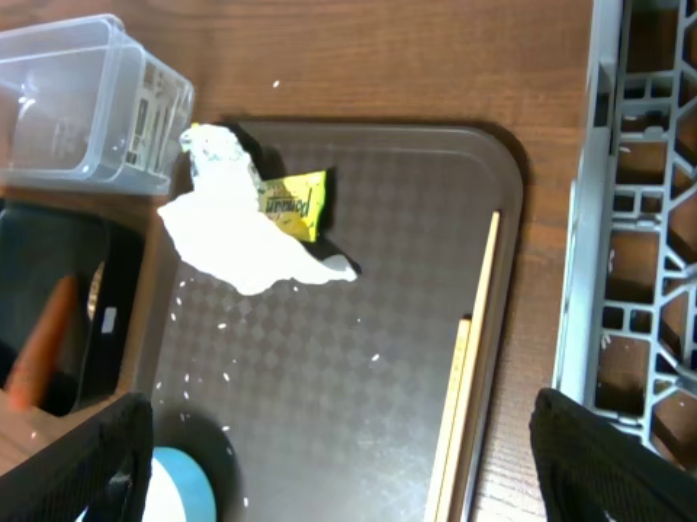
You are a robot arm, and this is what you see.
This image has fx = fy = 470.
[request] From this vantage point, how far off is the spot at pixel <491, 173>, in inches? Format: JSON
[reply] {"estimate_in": 12.3}
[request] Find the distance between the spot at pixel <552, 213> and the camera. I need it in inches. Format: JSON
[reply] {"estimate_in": 11.6}
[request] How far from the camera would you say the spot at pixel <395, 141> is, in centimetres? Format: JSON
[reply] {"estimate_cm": 34.4}
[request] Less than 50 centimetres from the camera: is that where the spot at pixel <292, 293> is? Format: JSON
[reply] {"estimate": true}
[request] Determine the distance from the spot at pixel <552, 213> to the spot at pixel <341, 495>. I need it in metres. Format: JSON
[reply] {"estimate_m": 0.239}
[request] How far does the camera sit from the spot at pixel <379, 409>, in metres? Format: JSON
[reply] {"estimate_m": 0.327}
